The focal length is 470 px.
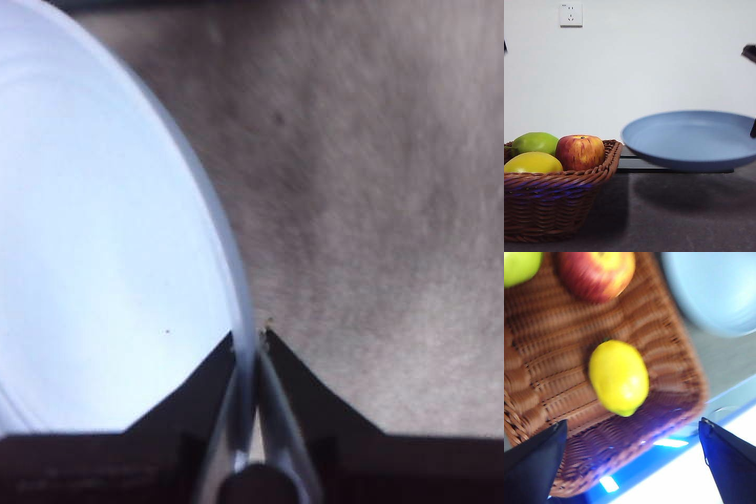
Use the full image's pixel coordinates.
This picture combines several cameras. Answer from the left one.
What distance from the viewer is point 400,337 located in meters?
0.19

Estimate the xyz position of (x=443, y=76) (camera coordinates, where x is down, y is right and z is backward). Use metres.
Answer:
(-0.068, 0.074, -0.184)

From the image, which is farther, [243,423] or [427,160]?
[427,160]

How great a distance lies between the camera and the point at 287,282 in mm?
216

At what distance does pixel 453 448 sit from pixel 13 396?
0.21m

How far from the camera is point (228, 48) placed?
228 millimetres

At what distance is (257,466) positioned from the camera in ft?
0.26

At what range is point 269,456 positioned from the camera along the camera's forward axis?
11.1cm

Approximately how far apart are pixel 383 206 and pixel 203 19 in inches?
5.05

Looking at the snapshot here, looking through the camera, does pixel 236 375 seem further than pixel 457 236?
No

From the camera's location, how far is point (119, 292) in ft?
0.57

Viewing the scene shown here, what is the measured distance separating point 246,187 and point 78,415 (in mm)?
124

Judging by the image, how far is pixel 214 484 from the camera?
85 mm

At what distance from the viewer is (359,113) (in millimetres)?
200

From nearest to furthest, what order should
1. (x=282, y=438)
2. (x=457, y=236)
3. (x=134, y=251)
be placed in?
(x=282, y=438) → (x=134, y=251) → (x=457, y=236)

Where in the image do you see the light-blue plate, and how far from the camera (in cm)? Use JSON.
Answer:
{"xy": [54, 221], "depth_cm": 18.1}

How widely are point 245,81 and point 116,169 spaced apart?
9.7cm

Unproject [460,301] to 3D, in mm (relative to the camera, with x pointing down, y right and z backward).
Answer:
(19, 80, -183)
